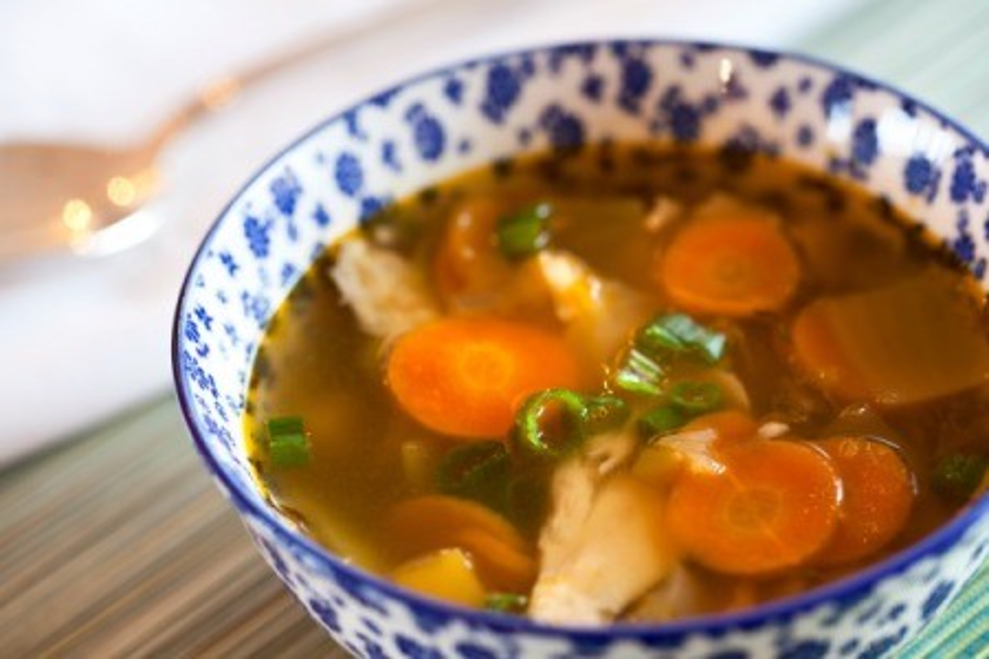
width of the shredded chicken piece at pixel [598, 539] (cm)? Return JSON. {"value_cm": 1.7}
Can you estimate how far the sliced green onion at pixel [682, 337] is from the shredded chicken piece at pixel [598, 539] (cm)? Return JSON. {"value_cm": 4.0}
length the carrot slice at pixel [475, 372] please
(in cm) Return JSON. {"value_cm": 2.7}
